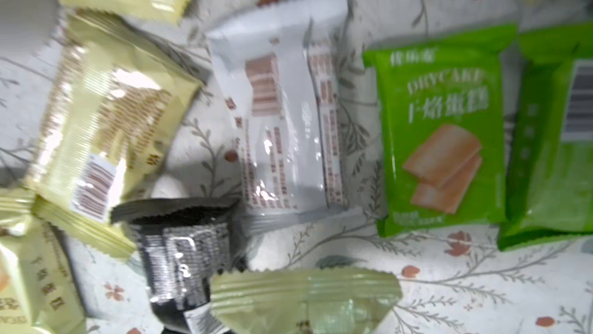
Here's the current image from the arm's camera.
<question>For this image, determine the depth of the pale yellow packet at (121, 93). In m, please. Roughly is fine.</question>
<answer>0.11 m</answer>
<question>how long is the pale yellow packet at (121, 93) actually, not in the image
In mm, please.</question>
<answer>84 mm</answer>
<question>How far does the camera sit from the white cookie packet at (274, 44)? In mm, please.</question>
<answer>107 mm</answer>
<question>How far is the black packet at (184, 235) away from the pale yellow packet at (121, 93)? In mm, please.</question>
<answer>58 mm</answer>
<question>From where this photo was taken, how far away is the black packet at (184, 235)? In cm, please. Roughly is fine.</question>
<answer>11 cm</answer>
